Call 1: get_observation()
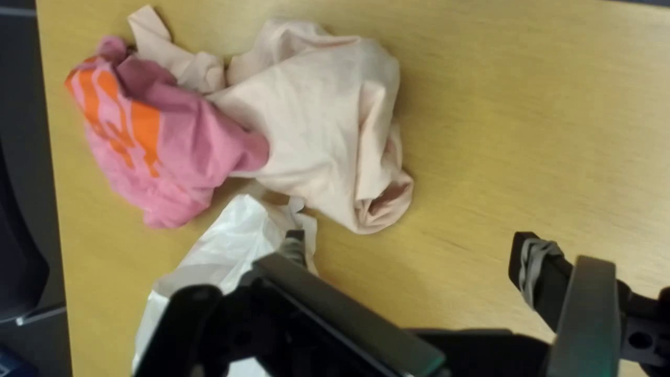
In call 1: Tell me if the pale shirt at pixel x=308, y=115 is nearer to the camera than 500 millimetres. Yes.
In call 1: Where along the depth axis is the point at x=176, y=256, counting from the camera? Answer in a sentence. I'd estimate 483 millimetres.
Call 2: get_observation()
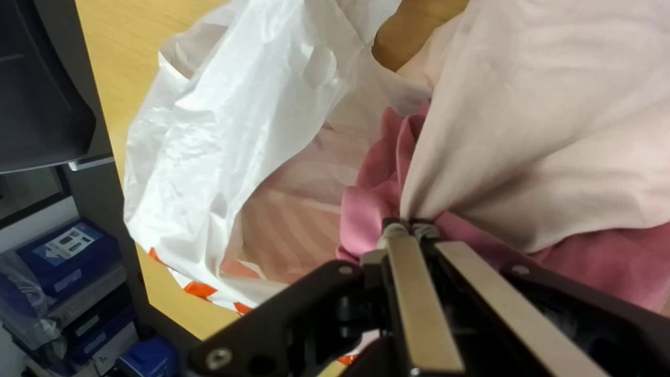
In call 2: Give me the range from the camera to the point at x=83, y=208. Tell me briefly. Depth: 3340 millimetres.
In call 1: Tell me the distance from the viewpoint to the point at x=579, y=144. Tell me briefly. Looks like 275 millimetres.
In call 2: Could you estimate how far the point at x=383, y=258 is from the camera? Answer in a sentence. That's 122 millimetres.
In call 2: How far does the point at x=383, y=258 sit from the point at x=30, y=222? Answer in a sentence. My estimate is 3922 millimetres.
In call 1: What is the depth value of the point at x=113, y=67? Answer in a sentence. I'd say 286 millimetres.
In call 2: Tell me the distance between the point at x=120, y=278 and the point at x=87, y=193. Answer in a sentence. My estimate is 851 millimetres.
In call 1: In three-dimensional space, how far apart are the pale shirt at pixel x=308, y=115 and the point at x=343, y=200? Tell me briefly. 70 millimetres or so.
